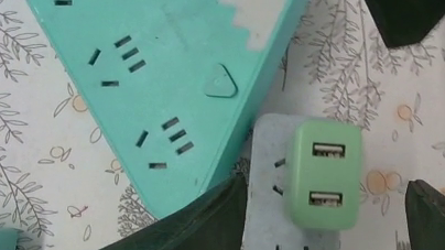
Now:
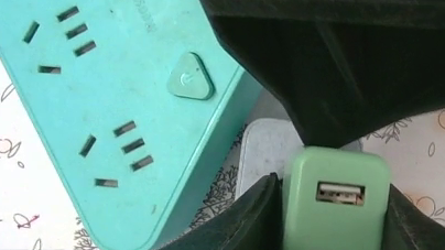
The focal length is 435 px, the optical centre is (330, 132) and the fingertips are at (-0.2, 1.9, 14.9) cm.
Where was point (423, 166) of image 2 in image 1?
[390, 149]
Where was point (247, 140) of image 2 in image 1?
[257, 130]
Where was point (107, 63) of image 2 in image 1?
[154, 76]
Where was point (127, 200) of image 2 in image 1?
[174, 177]
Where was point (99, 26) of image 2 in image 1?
[147, 49]
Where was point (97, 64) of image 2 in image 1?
[147, 77]
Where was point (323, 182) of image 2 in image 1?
[317, 143]
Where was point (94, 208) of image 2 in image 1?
[149, 186]
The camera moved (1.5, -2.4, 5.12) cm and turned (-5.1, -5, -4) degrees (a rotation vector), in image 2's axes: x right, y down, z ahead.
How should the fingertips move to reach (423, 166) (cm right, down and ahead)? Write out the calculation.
In image 1: (390, 149)
Lens distortion: small
Corrected for the turn = (390, 149) rotated by (5.1, 5, 4) degrees = (429, 116)
Disparity in y = 116 − 166 = -50 px
Pixels from centre = 116 − 132 = -16 px
Depth = (focal length × move down − pixels from centre × move ahead) ÷ disparity = (435 × (-2.4) − (-16) × 5.12) ÷ (-50) = (-1044 − (-81.92)) ÷ (-50) = -962.08 ÷ (-50) = 19.2 cm
Right of the camera = (x − centre x) × depth ÷ focal length = (423 − 330) × 19.2 ÷ 435 = 4.1 cm
Down from the camera = (y − centre y) × depth ÷ focal length = (166 − 132) × 19.2 ÷ 435 = 1.5 cm
Offset = (right, down, depth) − fingertips = (4.1, 1.5, 19.2) − (-0.2, 1.9, 14.9) = (4.3, -0.4, 4.3) cm
Would closing now pinch that exact spot? no
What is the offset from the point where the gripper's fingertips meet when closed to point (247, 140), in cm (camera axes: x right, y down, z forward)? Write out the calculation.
In image 1: (257, 130)
Lens distortion: small
Corrected for the turn = (257, 130) rotated by (5.1, 5, 4) degrees = (297, 88)
Disparity in y = 88 − 140 = -52 px
Pixels from centre = 88 − 132 = -44 px
Depth = (focal length × move down − pixels from centre × move ahead) ÷ disparity = (435 × (-2.4) − (-44) × 5.12) ÷ (-52) = (-1044 − (-225.28)) ÷ (-52) = -818.72 ÷ (-52) = 15.7 cm
Right of the camera = (x − centre x) × depth ÷ focal length = (247 − 330) × 15.7 ÷ 435 = -3.0 cm
Down from the camera = (y − centre y) × depth ÷ focal length = (140 − 132) × 15.7 ÷ 435 = 0.3 cm
Offset = (right, down, depth) − fingertips = (-3.0, 0.3, 15.7) − (-0.2, 1.9, 14.9) = (-2.8, -1.6, 0.8) cm
Would closing now pinch that exact spot? no
